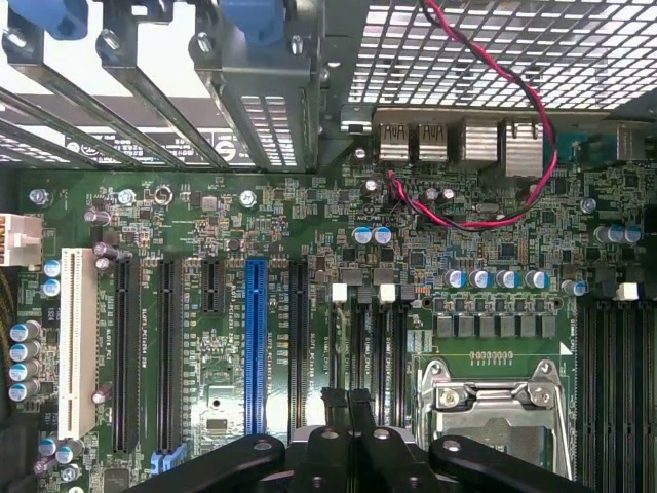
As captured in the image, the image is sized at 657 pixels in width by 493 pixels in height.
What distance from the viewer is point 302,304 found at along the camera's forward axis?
196 mm

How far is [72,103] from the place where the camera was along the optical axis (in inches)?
4.46

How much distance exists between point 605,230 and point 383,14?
16.7cm

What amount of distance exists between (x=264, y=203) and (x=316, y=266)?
0.040m

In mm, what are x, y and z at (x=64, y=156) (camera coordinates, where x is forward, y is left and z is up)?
(173, 114, 41)

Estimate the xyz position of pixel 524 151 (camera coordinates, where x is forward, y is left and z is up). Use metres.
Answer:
(0.174, -0.085, 0.043)

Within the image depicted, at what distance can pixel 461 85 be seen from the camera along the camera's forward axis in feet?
0.475

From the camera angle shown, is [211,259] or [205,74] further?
[211,259]

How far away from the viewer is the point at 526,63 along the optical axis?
127 millimetres

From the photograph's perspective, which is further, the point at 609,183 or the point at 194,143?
the point at 609,183

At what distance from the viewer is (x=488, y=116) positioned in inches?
6.73

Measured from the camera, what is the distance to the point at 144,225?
197 millimetres

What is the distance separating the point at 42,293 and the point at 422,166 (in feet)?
0.642

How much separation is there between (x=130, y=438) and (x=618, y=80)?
250mm

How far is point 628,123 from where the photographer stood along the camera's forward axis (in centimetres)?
17.8

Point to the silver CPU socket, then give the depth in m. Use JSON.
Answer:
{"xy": [493, 401], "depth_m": 0.195}

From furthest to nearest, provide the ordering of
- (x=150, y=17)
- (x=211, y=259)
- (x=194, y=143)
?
(x=211, y=259), (x=194, y=143), (x=150, y=17)

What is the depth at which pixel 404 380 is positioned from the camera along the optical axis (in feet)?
0.651
